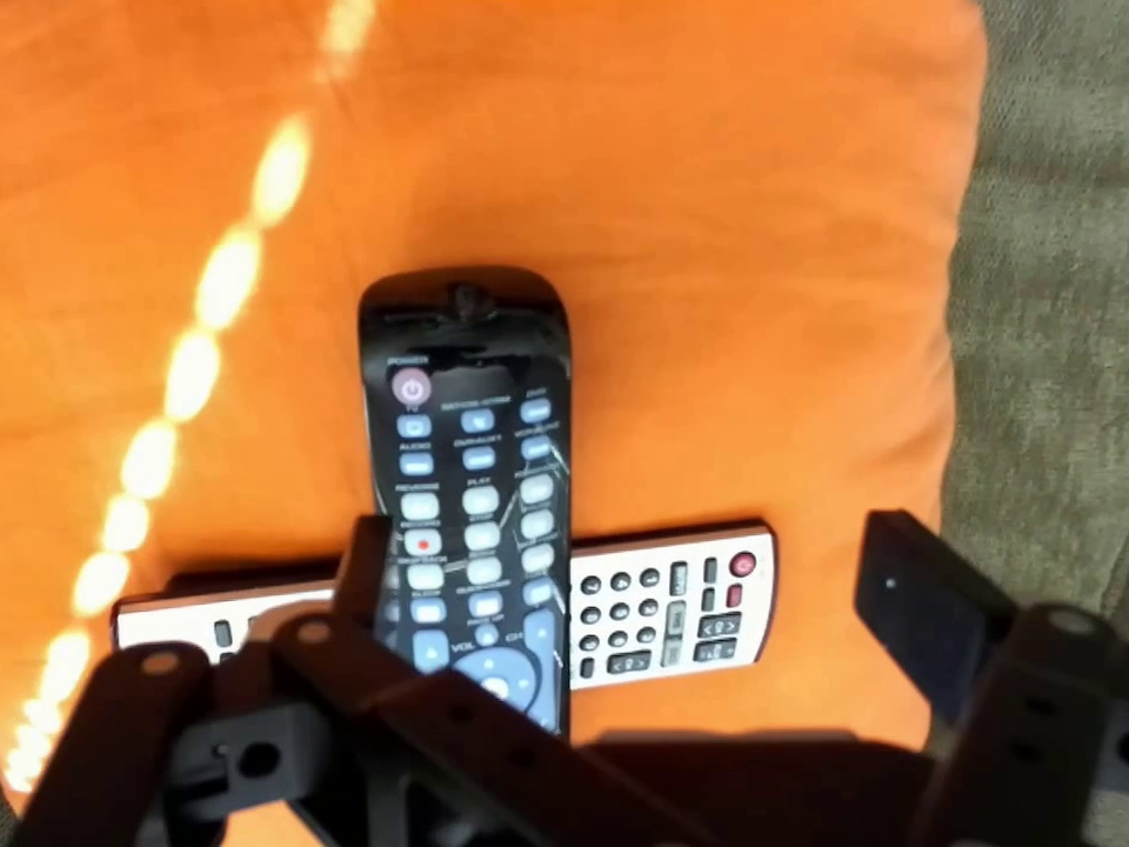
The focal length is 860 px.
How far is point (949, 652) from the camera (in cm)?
13.1
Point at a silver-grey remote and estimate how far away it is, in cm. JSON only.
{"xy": [670, 611], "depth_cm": 25.4}
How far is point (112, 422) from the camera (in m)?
0.226
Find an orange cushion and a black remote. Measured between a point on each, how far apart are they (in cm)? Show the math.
Orange cushion: pixel (713, 235), depth ≈ 21.5 cm
Black remote: pixel (469, 353), depth ≈ 19.0 cm
Gap in the image plane ≈ 6.8 cm
Depth gap = 21.5 − 19.0 = 2.5 cm
Distance = √(gap in the image plane² + depth gap²) = √(6.8² + 2.5²) = 7.2 cm
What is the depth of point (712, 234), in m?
0.215
